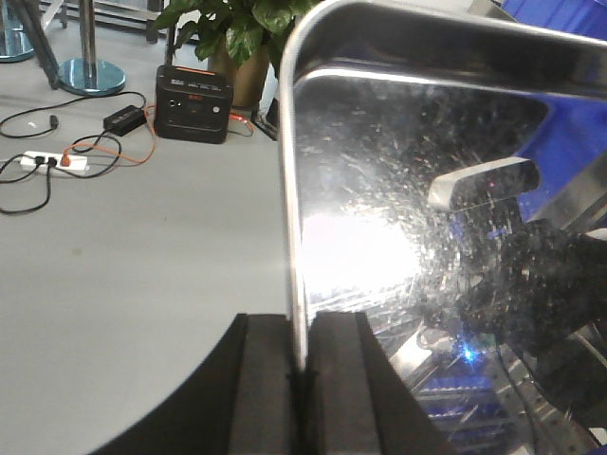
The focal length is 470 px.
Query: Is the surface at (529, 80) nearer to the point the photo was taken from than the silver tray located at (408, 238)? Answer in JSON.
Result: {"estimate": false}
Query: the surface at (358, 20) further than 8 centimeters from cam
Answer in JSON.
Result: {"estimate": true}
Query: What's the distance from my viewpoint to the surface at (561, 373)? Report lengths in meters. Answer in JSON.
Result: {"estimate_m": 0.230}
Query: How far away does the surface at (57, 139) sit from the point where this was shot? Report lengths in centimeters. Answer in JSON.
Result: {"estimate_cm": 170.0}
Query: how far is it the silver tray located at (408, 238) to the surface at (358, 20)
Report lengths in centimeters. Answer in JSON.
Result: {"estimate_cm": 8.7}
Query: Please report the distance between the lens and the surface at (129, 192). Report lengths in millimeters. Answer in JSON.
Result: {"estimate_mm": 1569}
